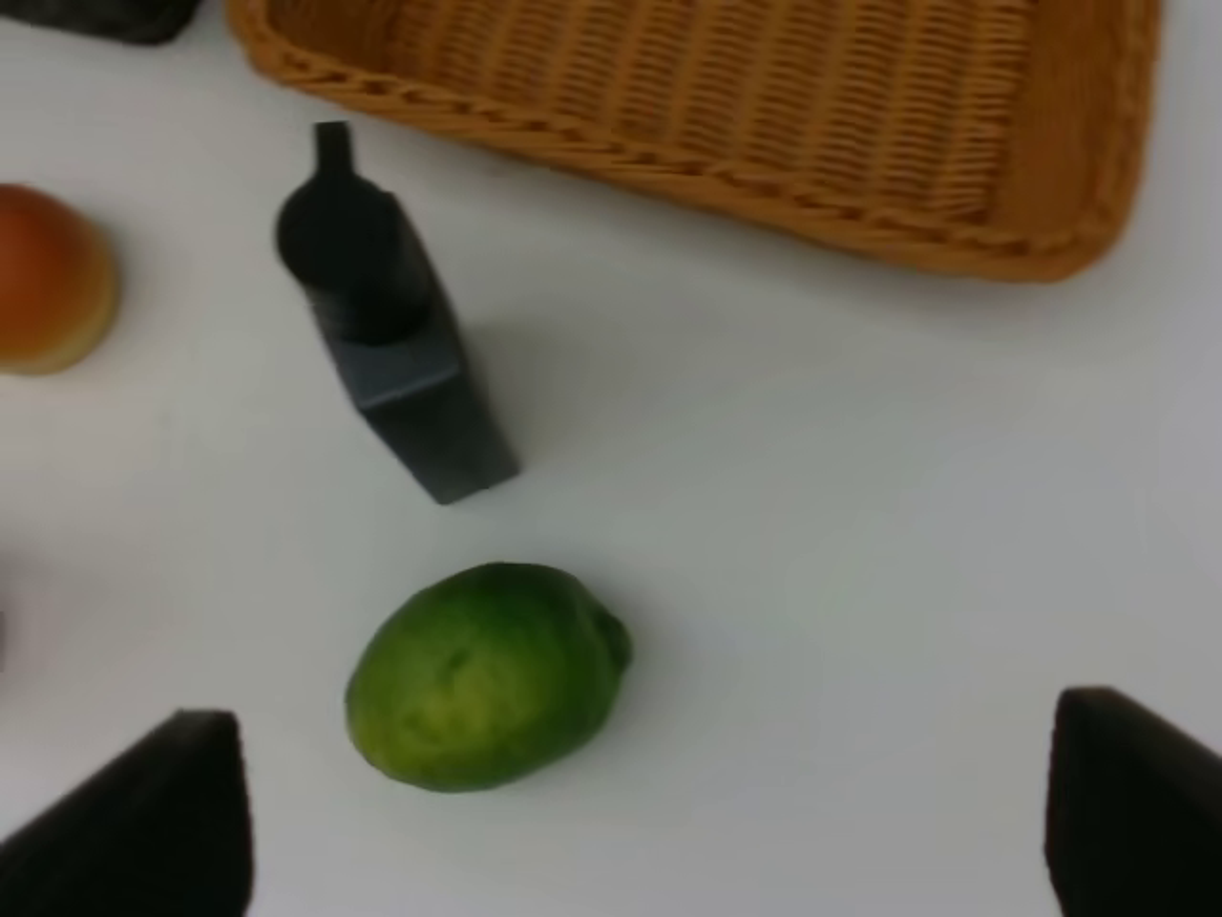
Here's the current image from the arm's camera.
Q1. I'm about to grab the green fruit at (485, 673). How wide is it (m)?
A1. 0.085 m

Q2. Find the distance between the dark grey pump bottle at (382, 323) and the camera. In m, please.
A2. 0.287 m

